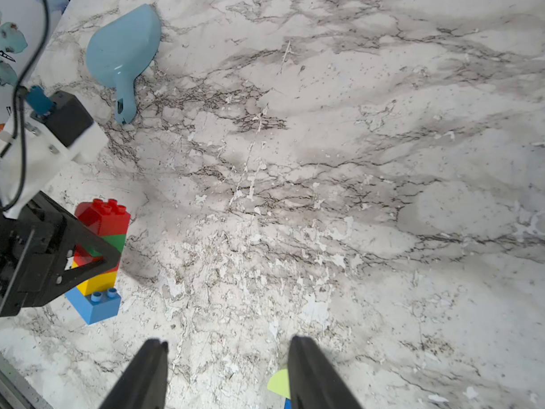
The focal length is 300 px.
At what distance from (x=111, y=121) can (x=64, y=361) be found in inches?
12.14

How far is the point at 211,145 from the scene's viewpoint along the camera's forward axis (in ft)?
1.193

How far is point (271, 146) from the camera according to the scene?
1.129 ft

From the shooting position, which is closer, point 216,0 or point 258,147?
point 258,147

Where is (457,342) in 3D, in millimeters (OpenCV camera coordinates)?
(137, 97, 264)

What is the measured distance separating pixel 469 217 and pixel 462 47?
6.33 inches

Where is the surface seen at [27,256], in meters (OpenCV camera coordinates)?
(-0.160, 0.032, 0.172)

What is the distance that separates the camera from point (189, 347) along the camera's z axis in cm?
30.5

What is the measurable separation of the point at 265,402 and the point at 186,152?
0.866ft

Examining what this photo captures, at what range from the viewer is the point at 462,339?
0.865ft

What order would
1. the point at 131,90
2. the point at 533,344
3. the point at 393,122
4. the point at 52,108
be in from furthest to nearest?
the point at 131,90
the point at 393,122
the point at 533,344
the point at 52,108

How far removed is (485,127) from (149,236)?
0.355m

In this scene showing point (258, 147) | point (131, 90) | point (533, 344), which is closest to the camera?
point (533, 344)

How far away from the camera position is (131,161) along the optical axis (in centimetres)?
38.8

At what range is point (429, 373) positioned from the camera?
262mm

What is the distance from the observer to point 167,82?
1.347 feet

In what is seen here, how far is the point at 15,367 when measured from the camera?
1.137 ft

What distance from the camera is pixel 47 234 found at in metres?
0.180

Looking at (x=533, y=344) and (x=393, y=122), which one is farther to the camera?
(x=393, y=122)

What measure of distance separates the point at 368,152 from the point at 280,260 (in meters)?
0.133

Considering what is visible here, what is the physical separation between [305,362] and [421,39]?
35.3cm

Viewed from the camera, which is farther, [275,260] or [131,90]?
[131,90]

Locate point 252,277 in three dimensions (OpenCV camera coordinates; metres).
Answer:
(-0.022, 0.068, 0.310)
